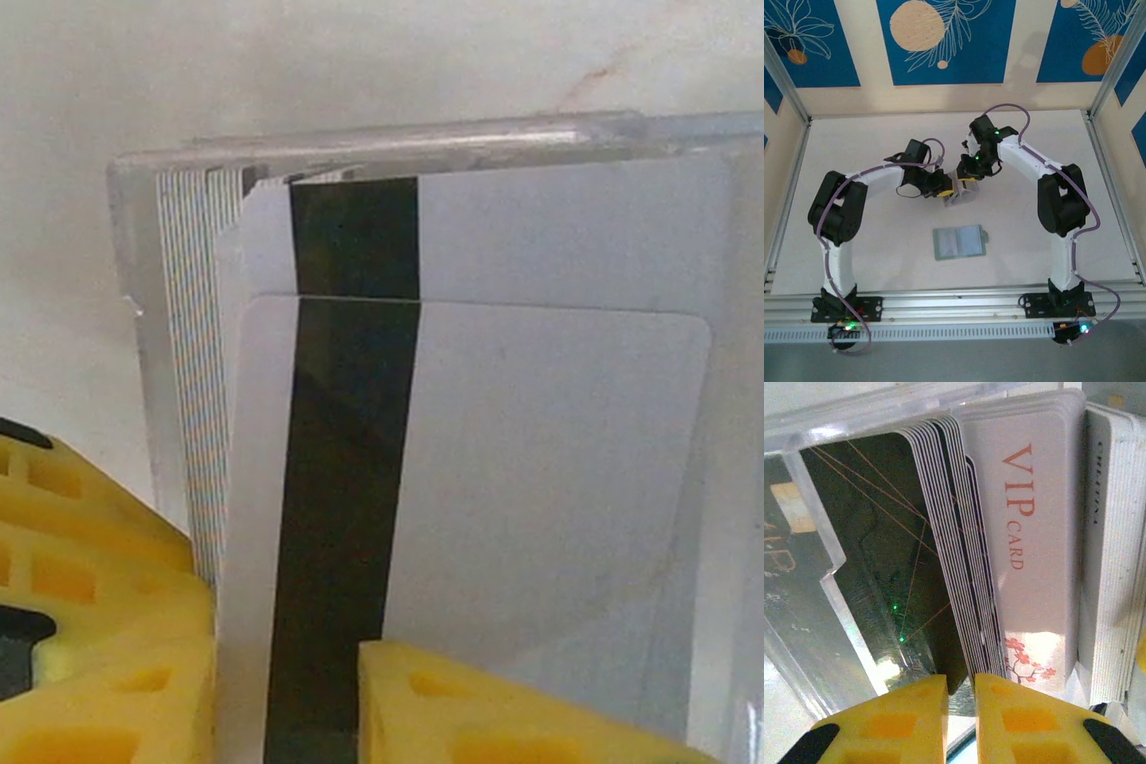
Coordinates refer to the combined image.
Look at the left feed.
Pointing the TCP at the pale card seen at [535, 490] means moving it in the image up.
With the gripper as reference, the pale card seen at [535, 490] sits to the right.
